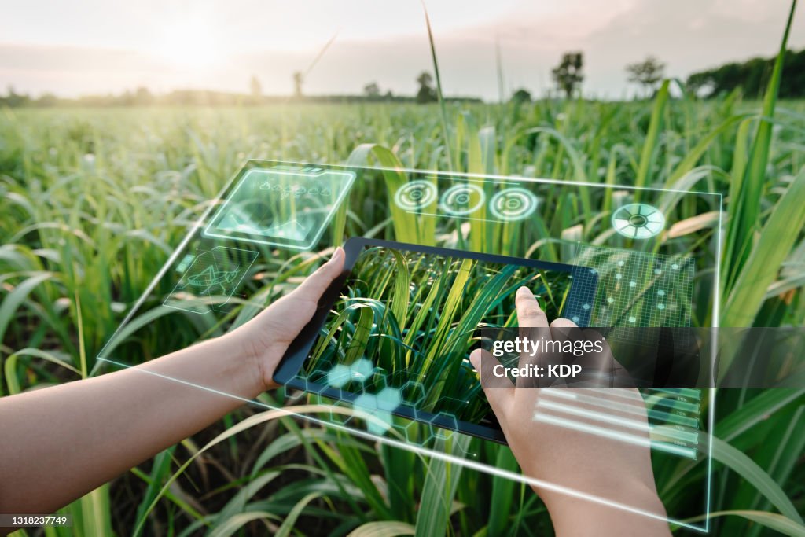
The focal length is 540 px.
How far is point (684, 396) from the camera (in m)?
0.316
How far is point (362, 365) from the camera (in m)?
0.350
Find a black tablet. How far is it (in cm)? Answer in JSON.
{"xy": [422, 329], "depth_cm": 36.4}
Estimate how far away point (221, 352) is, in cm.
39.4
